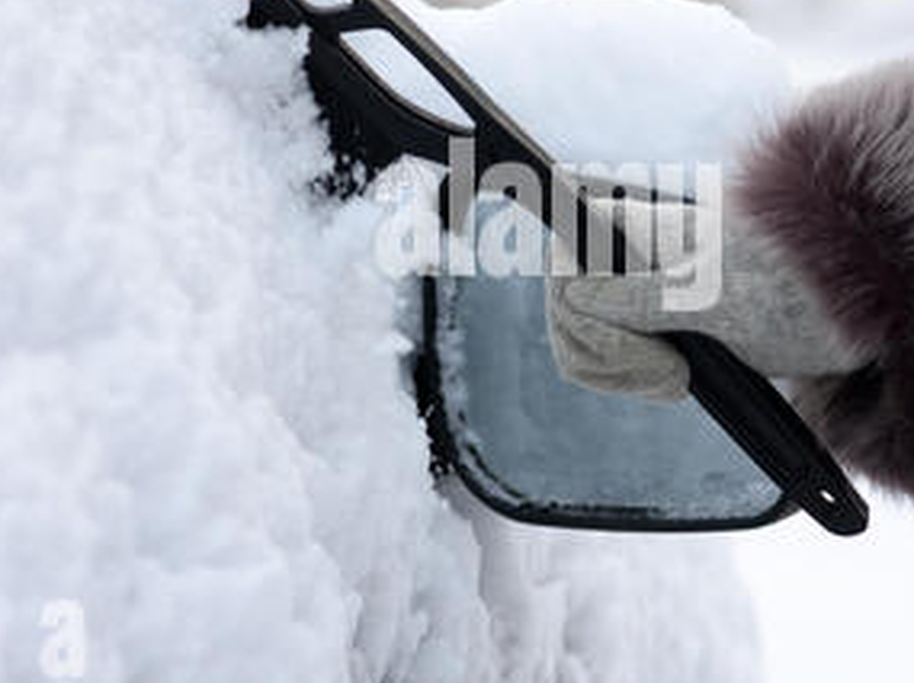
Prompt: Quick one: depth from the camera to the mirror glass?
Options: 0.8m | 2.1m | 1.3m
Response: 1.3m

